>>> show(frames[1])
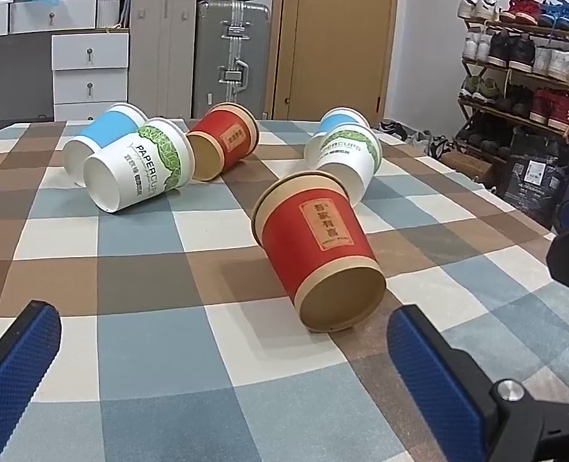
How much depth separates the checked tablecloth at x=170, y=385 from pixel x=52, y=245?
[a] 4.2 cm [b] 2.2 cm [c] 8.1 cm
c
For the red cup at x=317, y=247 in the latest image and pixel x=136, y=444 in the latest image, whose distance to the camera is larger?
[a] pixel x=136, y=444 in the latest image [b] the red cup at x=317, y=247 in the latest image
b
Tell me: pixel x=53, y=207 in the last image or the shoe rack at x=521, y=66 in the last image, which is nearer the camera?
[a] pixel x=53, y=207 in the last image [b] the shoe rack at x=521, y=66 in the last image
a
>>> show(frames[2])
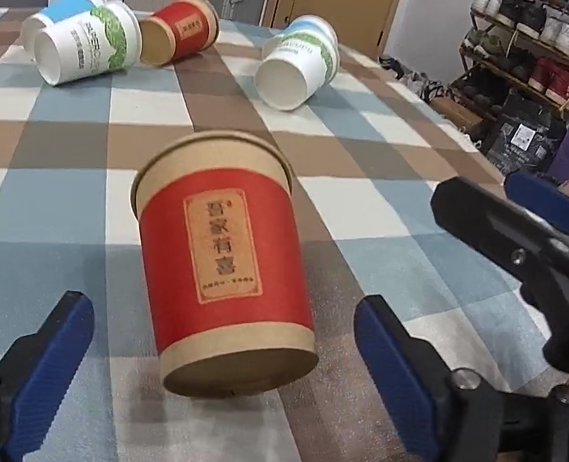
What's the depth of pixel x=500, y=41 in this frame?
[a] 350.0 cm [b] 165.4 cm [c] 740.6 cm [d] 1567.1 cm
b
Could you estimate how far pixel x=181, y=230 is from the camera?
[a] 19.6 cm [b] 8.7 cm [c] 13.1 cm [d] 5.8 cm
c
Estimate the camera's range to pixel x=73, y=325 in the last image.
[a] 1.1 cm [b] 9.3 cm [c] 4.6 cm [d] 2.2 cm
b
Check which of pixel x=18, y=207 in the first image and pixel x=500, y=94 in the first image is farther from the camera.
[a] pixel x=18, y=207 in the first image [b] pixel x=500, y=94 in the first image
b
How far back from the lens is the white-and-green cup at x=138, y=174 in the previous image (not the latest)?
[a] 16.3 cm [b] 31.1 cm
b
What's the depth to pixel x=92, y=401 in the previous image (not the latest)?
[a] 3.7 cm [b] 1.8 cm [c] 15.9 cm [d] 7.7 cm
c
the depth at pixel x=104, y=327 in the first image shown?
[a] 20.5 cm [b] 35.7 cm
a
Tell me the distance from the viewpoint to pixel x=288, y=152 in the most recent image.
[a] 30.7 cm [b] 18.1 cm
a
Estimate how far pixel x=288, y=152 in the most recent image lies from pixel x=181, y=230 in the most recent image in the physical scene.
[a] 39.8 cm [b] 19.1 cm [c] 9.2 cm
b
